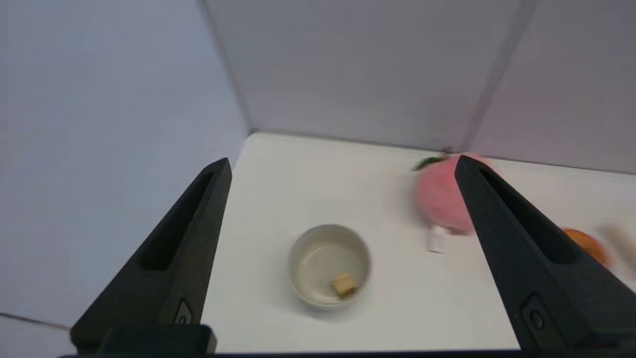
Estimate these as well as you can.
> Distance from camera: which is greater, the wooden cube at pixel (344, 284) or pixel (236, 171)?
pixel (236, 171)
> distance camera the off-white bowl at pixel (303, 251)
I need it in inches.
18.4 inches
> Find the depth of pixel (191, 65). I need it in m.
0.441 metres
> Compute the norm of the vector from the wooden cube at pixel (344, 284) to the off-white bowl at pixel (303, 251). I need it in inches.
2.9 inches
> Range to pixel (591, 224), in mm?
479 millimetres
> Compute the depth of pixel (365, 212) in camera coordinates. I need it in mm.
527 millimetres
